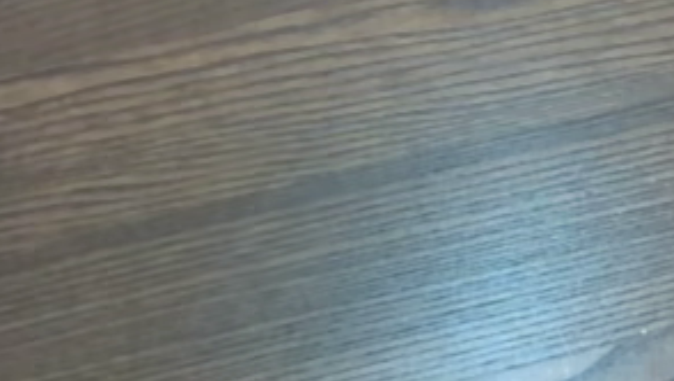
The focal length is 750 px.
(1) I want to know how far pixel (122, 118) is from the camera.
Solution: 0.313 metres.
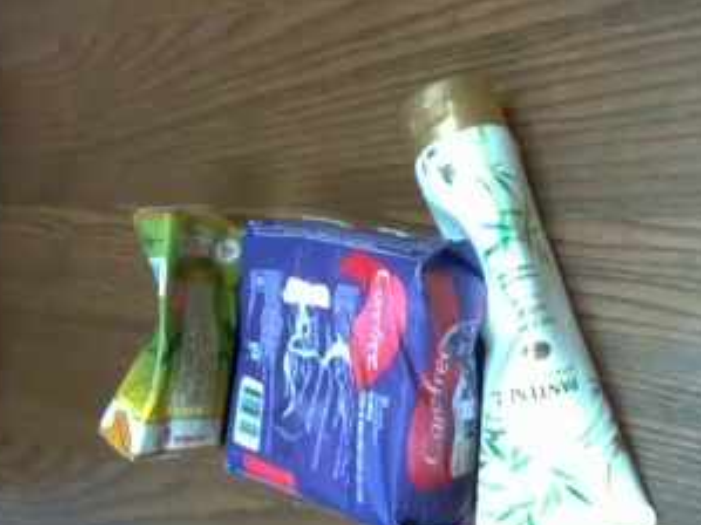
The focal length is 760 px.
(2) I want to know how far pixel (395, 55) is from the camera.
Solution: 0.417 metres.
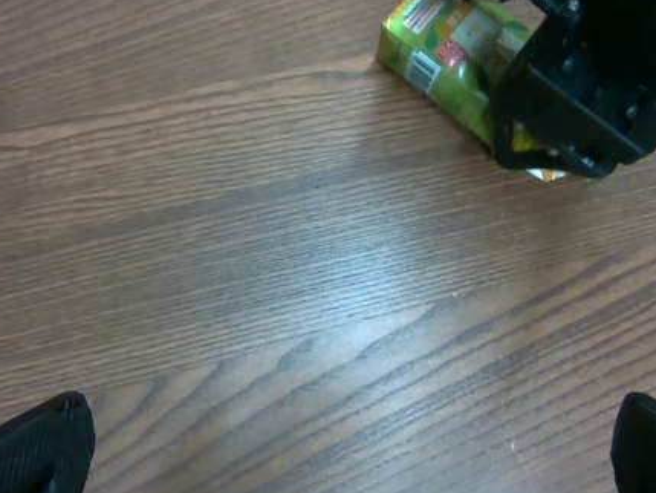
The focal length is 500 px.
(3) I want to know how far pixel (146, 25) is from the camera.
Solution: 0.318 metres.
